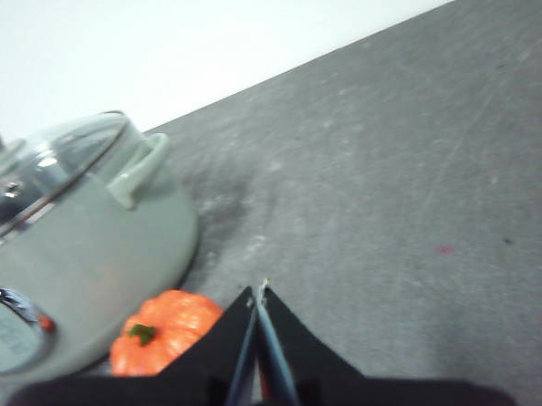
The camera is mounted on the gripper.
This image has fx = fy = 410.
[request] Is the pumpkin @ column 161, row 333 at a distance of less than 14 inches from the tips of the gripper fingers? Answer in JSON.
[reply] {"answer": true}
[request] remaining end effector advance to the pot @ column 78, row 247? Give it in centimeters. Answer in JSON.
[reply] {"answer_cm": 15.2}
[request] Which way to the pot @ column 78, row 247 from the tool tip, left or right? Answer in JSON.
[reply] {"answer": "left"}
